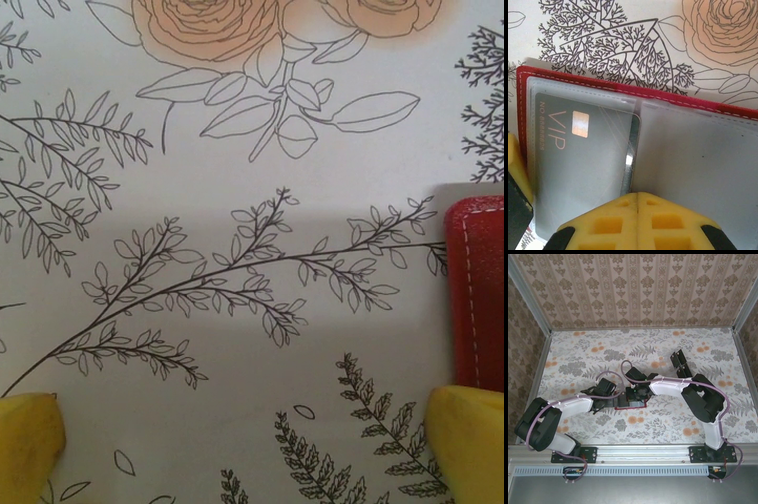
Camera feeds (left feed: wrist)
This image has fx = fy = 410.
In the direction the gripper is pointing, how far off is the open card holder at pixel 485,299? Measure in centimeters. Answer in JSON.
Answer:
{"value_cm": 0.6}
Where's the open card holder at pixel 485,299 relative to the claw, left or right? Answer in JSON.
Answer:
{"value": "right"}
